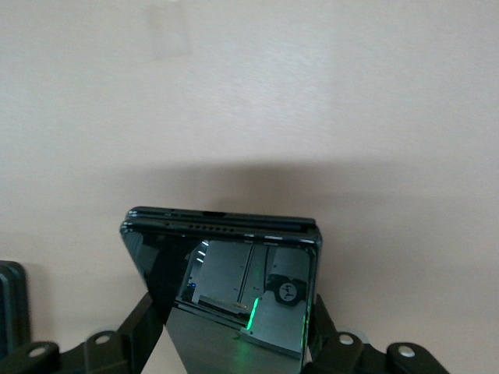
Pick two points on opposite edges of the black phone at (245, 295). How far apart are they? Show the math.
True span ≈ 6.8 cm
Endpoints: (148, 288), (312, 300)
Span in the image = √((312 - 148)² + (300 - 288)²) = 164 px
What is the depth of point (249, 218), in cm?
10.6
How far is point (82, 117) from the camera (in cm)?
18.0
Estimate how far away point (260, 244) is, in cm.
10.1
